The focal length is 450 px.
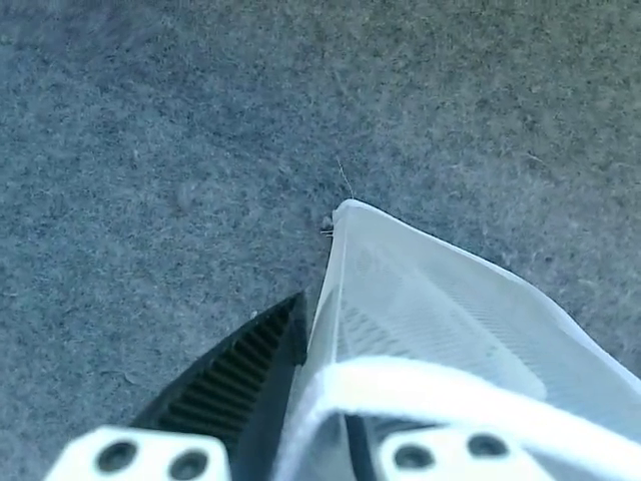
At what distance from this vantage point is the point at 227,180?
10.86 inches

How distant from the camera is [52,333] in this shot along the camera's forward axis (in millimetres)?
273

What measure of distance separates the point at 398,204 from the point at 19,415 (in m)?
0.26

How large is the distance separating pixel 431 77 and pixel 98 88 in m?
0.20

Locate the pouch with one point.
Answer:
(441, 302)

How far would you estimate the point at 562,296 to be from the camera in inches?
10.94

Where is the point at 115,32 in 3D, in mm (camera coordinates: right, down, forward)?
(-124, -127, 276)

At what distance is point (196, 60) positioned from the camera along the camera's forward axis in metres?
0.28

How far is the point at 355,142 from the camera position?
278 mm

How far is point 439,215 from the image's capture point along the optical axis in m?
0.28

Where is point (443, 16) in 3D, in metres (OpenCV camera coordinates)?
(0.076, -0.139, 0.280)

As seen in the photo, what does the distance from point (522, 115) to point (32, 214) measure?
0.998 feet

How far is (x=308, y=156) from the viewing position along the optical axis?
0.28 metres

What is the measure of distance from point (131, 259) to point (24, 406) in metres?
0.11

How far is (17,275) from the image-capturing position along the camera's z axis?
0.27 m
